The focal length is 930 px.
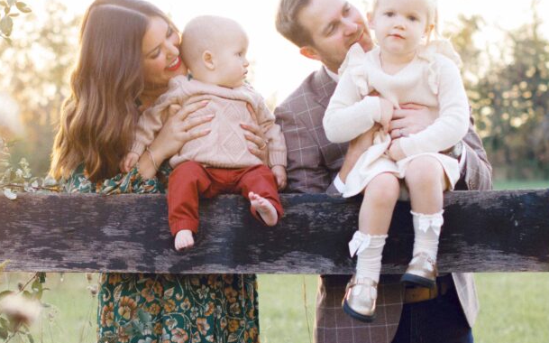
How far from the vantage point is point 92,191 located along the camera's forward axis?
315cm

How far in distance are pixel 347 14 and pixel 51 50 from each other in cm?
1923

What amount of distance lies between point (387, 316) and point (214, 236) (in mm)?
700

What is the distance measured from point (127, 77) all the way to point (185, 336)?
90 centimetres

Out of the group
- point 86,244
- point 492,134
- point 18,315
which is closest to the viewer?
point 18,315

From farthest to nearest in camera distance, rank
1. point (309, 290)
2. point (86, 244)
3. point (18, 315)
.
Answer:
point (309, 290), point (86, 244), point (18, 315)

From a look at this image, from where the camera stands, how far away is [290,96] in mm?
3413

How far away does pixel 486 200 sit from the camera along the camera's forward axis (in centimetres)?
276

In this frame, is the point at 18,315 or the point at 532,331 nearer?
the point at 18,315

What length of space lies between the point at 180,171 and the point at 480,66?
5145 centimetres

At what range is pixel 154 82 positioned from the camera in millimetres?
3336

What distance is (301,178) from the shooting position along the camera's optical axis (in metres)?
3.25

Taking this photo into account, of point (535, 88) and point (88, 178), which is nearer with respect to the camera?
point (88, 178)

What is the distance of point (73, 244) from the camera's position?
2752 millimetres

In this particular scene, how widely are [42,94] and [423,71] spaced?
19943 mm

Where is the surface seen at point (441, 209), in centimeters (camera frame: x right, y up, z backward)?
(47, -11, -270)

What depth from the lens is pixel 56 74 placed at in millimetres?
21983

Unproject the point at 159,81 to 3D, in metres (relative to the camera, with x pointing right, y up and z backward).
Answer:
(-0.41, 0.32, -3.33)

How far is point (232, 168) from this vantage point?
3.00 m

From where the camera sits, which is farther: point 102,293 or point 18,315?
point 102,293

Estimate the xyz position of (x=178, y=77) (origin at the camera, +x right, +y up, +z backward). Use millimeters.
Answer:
(-336, 331, -3273)

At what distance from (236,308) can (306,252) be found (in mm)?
556

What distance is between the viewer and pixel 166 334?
122 inches
